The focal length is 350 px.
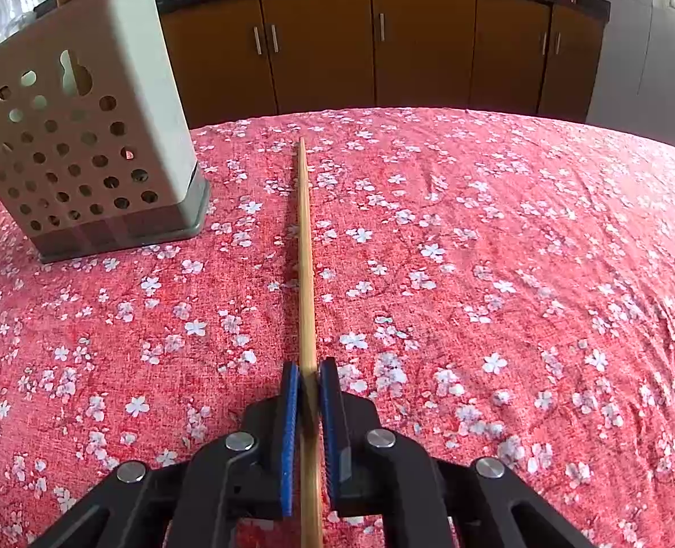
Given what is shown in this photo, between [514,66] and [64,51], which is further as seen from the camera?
[514,66]

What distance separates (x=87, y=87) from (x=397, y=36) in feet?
4.209

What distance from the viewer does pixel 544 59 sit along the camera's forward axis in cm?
114.1

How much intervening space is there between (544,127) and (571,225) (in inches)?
6.43

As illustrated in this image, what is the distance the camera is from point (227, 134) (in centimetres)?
26.9

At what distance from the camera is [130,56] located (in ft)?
0.353

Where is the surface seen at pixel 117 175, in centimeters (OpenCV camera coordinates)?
(-11.1, -5.1, 15.0)

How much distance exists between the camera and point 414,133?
0.261 m

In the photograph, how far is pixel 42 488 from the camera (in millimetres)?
89

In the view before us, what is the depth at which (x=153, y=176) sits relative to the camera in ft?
0.512

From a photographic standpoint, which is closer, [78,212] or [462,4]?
[78,212]

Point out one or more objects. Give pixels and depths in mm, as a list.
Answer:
- floral red tablecloth (538, 285): 157 mm
- holder (110, 47): 99 mm

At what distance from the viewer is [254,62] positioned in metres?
1.066

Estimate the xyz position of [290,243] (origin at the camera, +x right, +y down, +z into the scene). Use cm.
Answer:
(-2.4, -1.6, 18.0)

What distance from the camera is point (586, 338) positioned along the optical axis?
134 millimetres

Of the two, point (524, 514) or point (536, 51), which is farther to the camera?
point (536, 51)

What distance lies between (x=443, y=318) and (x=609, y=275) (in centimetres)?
11.6
